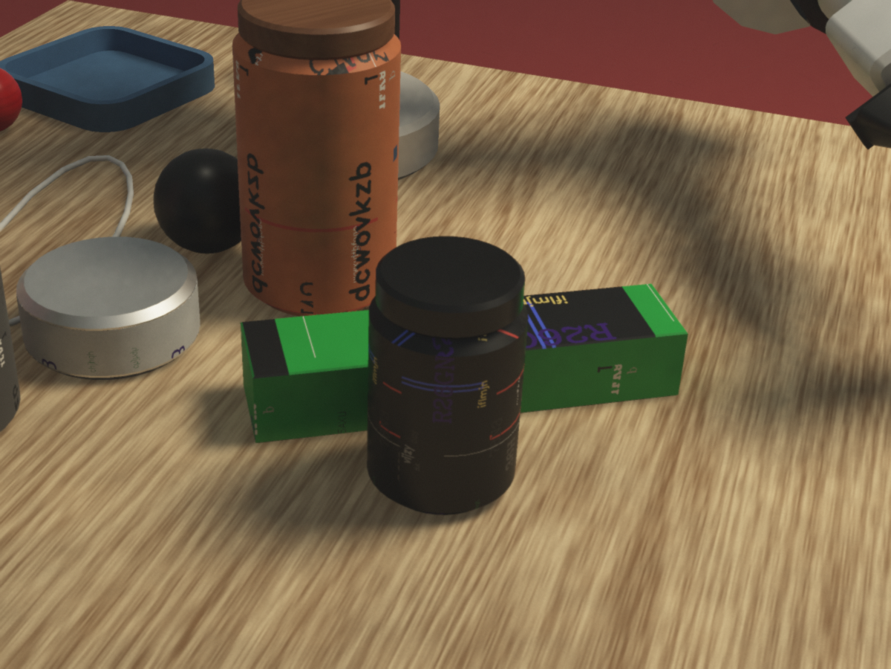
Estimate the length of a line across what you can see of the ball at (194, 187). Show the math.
Physical size ≈ 5.4 cm
Edge pixels: (193, 149), (198, 252)
Size in pixels = sqrt((198 - 193)^2 + (252 - 149)^2) = 103 px
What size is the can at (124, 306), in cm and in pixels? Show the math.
Physical size ≈ 8.3 cm
Edge pixels: (19, 315), (198, 301)
Size in pixels = sqrt((198 - 19)^2 + (315 - 301)^2) = 180 px
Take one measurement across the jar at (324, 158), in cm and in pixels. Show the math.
Physical size ≈ 7.8 cm
Edge pixels: (237, 158), (398, 158)
Size in pixels = 398 - 237 = 161 px
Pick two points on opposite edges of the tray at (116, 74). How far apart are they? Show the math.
Physical size ≈ 12.5 cm
Edge pixels: (26, 108), (193, 47)
Size in pixels = sqrt((193 - 26)^2 + (108 - 47)^2) = 178 px
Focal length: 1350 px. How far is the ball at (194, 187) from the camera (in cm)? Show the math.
Depth = focal length * physical size / size in pixels = 1350 * 5.4 / 103 = 70.8 cm
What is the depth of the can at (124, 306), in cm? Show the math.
Depth = focal length * physical size / size in pixels = 1350 * 8.3 / 180 = 62.3 cm
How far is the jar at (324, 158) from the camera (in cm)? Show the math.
Depth = focal length * physical size / size in pixels = 1350 * 7.8 / 161 = 65.4 cm
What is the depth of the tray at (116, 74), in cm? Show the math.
Depth = focal length * physical size / size in pixels = 1350 * 12.5 / 178 = 94.8 cm
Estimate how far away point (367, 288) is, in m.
0.685
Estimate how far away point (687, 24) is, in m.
2.928
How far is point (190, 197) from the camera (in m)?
0.704
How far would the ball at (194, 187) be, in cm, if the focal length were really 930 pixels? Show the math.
Depth = focal length * physical size / size in pixels = 930 * 5.4 / 103 = 48.8 cm
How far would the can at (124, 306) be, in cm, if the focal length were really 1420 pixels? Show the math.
Depth = focal length * physical size / size in pixels = 1420 * 8.3 / 180 = 65.5 cm
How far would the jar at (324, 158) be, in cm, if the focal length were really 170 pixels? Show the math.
Depth = focal length * physical size / size in pixels = 170 * 7.8 / 161 = 8.2 cm
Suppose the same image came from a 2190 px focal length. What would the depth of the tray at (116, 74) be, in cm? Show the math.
Depth = focal length * physical size / size in pixels = 2190 * 12.5 / 178 = 153.8 cm
